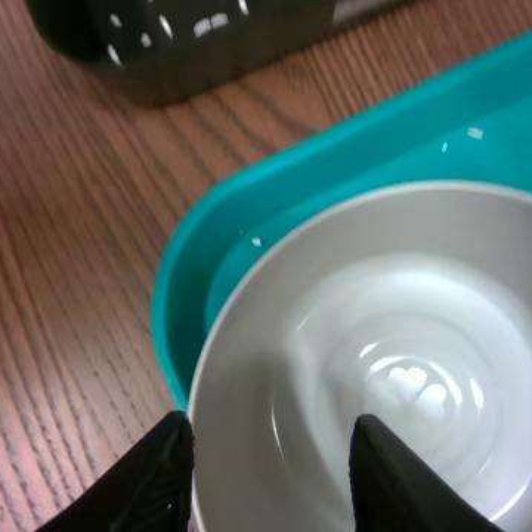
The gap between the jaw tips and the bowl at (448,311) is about 0.083 m.
